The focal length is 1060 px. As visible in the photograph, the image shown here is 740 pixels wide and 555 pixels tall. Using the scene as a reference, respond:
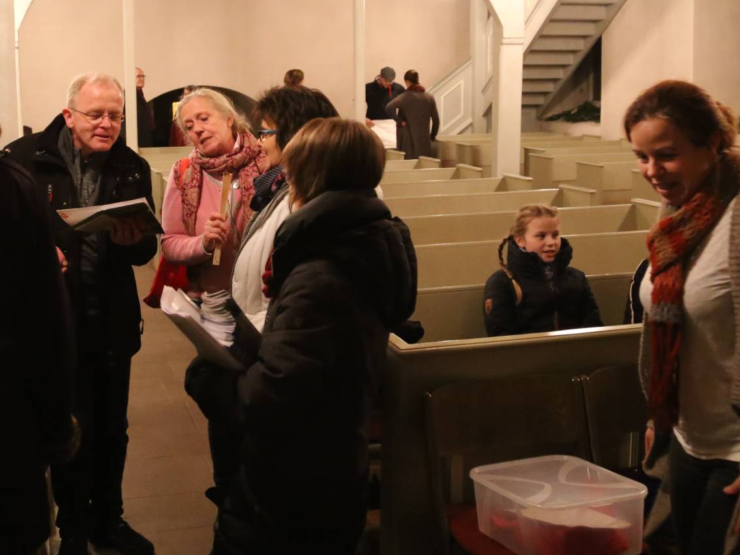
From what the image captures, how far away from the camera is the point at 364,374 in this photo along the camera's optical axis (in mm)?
2171

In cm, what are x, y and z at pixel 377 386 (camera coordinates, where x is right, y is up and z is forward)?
(2, -23, 225)

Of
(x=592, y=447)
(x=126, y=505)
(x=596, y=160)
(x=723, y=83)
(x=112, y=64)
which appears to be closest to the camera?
(x=592, y=447)

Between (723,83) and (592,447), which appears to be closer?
(592,447)

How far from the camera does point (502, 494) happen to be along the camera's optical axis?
2815 mm

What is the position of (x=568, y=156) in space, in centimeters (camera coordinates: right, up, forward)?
(195, 118, 1028)

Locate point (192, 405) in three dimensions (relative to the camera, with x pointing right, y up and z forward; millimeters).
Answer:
(-933, -675, 5589)

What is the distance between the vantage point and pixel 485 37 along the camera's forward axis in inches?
630

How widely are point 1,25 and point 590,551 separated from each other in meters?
4.03

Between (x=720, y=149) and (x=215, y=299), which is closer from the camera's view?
(x=720, y=149)

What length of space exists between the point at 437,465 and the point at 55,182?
1508 mm

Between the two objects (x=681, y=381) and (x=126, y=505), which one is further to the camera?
(x=126, y=505)

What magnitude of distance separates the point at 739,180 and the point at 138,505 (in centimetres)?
300

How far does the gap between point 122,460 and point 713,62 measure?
9.92 meters

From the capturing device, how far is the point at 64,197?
340 centimetres

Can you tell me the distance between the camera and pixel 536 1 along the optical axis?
14.0m

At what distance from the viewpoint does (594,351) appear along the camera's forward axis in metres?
3.33

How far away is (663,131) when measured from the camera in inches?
78.1

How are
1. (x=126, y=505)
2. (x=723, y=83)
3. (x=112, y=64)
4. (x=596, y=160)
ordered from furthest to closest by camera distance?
(x=112, y=64), (x=723, y=83), (x=596, y=160), (x=126, y=505)

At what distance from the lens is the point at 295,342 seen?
2.08m

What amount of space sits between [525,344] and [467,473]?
1.43ft

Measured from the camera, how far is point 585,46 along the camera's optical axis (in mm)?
14378

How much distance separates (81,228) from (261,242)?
0.53 meters
